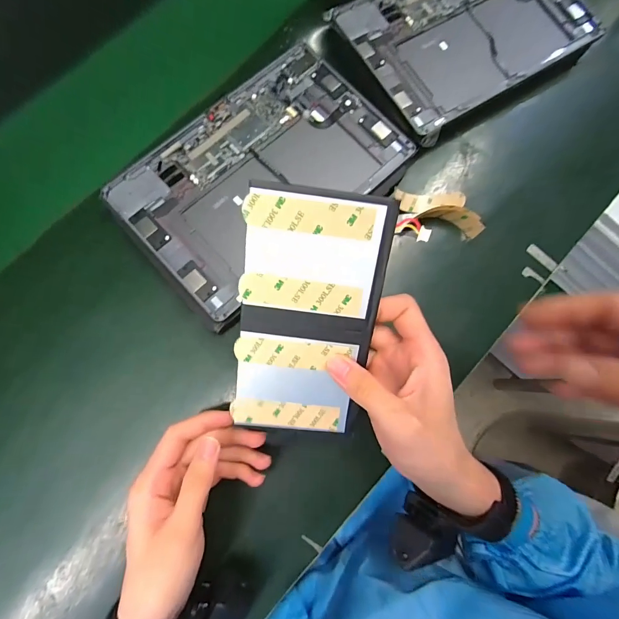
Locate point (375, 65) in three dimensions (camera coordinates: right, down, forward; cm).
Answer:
(6.7, -25.0, 36.3)

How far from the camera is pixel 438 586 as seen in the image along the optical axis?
24.8 centimetres

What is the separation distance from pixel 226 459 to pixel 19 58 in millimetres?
567

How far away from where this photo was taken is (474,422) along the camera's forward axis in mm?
1037

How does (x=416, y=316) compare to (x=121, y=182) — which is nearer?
(x=416, y=316)

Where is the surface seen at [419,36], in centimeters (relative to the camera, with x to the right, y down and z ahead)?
(11.7, -28.8, 37.4)

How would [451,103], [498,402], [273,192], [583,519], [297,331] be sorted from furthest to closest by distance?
[498,402] > [451,103] > [583,519] > [297,331] > [273,192]

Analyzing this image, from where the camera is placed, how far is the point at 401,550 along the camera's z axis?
25.8 centimetres

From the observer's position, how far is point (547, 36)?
383mm

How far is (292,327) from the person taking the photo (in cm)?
23.9

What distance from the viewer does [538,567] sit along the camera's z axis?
0.889ft

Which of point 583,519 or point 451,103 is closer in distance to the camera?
point 583,519

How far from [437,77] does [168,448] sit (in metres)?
0.428

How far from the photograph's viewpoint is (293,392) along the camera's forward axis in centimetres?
25.7

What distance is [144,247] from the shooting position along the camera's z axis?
12.48 inches

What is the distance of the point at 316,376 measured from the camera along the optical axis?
251 millimetres

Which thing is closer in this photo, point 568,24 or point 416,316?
point 416,316

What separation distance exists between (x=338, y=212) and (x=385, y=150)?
0.577ft

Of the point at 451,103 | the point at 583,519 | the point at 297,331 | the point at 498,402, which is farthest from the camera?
the point at 498,402

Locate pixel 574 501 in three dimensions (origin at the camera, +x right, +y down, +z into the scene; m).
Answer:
(0.228, 0.165, 0.305)

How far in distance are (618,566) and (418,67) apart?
48.6cm

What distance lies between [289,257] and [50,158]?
0.350m

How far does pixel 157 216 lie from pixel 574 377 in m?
0.333
